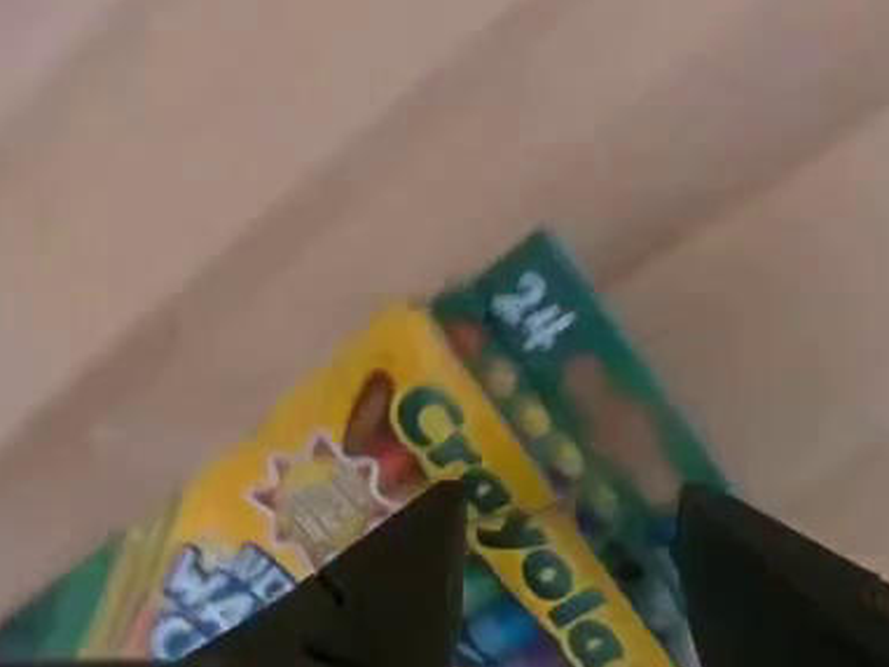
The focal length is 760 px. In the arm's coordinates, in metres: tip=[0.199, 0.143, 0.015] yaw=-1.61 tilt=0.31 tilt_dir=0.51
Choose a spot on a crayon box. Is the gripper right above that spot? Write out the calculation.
Crayon box: pixel (529, 569)
Going straight down, the gripper lands at: (588, 508)
Offset right in the picture: about -0.009 m
Offset up in the picture: about -0.008 m
Picture right, in the arm's axes = (cos(yaw), sin(yaw)) = (cos(-1.61), sin(-1.61)) = (-0.039, -0.999)
Picture up, in the arm's axes = (-sin(yaw), cos(yaw)) = (0.999, -0.039)
Move = offset right * picture right + offset up * picture up = -0.009 * (-0.039, -0.999) + (-0.008) * (0.999, -0.039) = (-0.008, 0.009) m
New position = tip + move = (0.199, 0.143) + (-0.008, 0.009) = (0.191, 0.152) m
Distance to move = sqrt((-0.008)^2 + 0.009^2) = 0.012 m
Lined up (within 0.02 m)? 0.012 < 0.02, so yes
